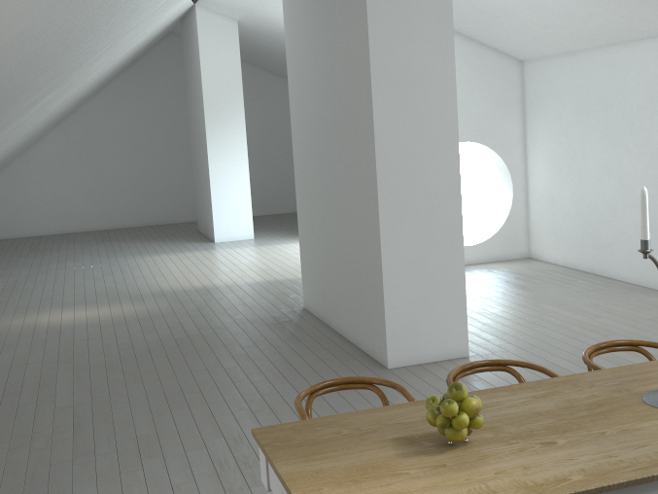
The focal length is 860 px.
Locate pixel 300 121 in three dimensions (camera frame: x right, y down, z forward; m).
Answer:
(-0.28, -1.27, 8.65)

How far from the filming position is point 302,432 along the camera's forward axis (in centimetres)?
324

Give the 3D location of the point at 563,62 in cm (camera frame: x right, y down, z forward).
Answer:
(283, -223, 1026)

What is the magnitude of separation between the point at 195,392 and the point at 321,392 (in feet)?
8.84

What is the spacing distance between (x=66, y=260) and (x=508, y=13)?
8.49 metres

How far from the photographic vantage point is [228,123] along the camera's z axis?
49.7ft

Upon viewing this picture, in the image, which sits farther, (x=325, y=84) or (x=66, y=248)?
(x=66, y=248)

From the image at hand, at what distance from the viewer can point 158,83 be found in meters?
18.7

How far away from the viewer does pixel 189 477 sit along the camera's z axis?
16.2ft

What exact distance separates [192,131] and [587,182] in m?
8.88

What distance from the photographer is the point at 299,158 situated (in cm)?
885

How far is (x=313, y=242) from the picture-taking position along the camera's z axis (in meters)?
8.66

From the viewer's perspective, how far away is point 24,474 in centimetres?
520

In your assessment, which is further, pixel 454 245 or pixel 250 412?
pixel 454 245

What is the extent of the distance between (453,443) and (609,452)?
1.73ft

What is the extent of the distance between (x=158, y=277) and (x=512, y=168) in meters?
5.03

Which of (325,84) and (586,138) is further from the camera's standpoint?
(586,138)

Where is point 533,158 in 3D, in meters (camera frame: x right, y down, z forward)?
(2.68, -1.16, 11.20)

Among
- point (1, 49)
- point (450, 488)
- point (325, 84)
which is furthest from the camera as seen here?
point (325, 84)

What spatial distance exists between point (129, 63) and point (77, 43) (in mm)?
12193

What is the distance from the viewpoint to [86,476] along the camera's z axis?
509 cm

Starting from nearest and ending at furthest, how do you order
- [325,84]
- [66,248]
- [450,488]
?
1. [450,488]
2. [325,84]
3. [66,248]

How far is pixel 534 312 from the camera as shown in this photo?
27.4 ft
